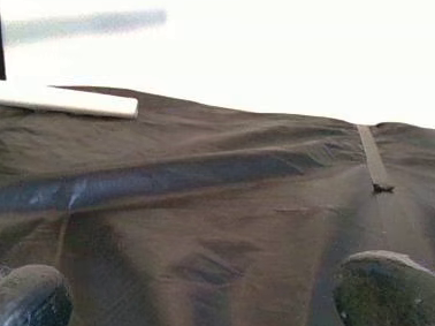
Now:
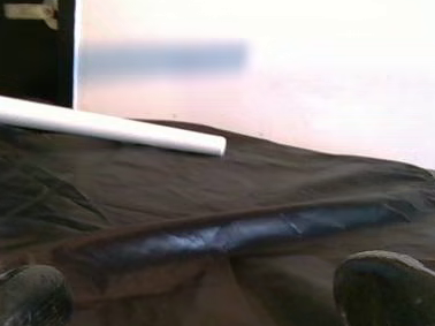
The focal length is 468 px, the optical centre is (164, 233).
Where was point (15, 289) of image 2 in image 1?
on the gripper
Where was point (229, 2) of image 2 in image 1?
out of view
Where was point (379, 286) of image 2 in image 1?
on the gripper
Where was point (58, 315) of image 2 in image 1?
on the gripper
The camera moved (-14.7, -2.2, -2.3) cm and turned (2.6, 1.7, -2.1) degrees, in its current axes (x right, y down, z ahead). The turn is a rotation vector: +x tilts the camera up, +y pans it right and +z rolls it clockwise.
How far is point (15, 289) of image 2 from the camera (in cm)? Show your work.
Match in image 1: it moves with the camera, so can't triangulate
Estimated depth: about 8.0 cm
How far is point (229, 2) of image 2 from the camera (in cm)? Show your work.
Match in image 1: out of view, so can't triangulate
Estimated depth: about 79.7 cm
